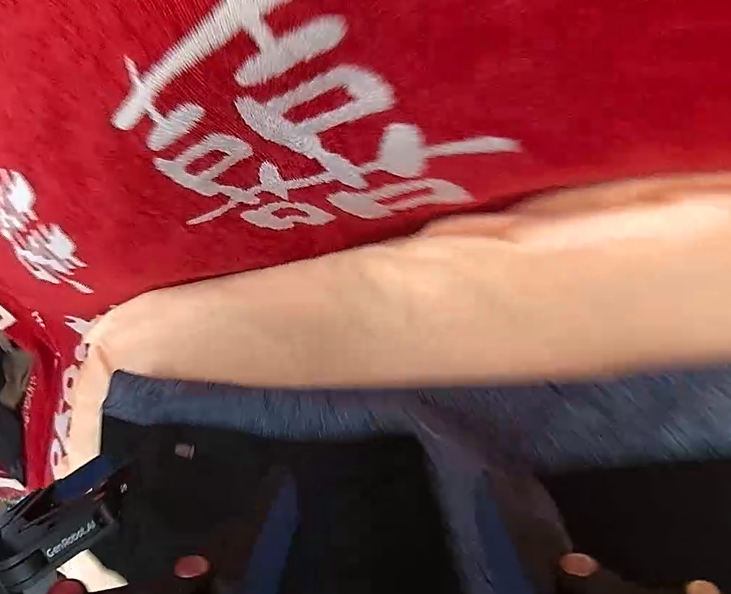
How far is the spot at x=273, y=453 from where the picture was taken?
9.5in

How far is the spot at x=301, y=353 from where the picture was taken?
10.9in

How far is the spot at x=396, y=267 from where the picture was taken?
9.3in

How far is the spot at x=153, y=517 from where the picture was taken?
11.2in

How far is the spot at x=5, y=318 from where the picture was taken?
33.3in

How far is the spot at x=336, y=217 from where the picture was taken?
8.9in

